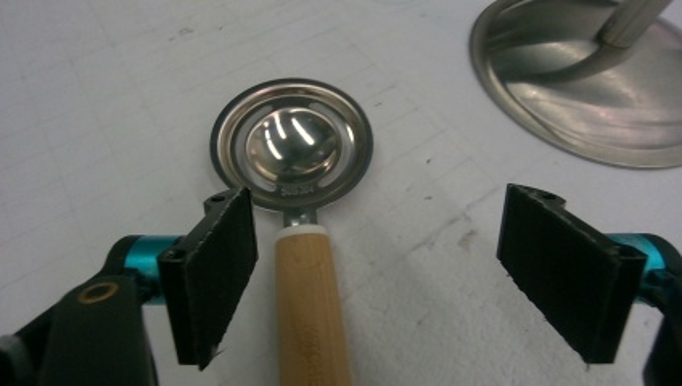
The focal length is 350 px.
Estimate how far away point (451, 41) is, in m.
0.21
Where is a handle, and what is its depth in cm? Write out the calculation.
Position in the image: (314, 351)
Endpoints: (278, 307), (339, 304)
Span in the image = sqrt((339 - 278)**2 + (307 - 304)**2) = 61 px
Real span ~ 2.1 cm
Distance = focal length * real span / span in the image = 350 * 2.1 / 61 = 12.0 cm
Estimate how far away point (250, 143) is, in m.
0.16
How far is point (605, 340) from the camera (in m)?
0.07
